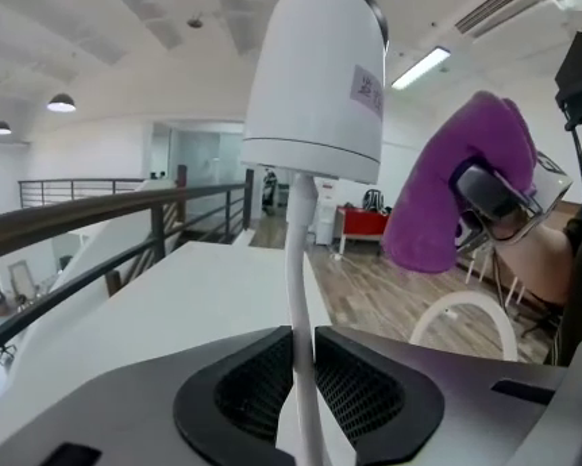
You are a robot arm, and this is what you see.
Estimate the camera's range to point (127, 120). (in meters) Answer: Point (127, 120) sits about 3.58 meters away.
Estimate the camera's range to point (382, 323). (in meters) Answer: Point (382, 323) sits about 1.71 meters away.
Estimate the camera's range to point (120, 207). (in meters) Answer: Point (120, 207) sits about 0.59 meters away.
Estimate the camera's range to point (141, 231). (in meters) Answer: Point (141, 231) sits about 2.07 meters away.
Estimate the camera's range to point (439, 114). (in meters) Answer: Point (439, 114) sits about 3.35 meters away.
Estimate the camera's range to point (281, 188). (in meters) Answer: Point (281, 188) sits about 6.12 meters away.
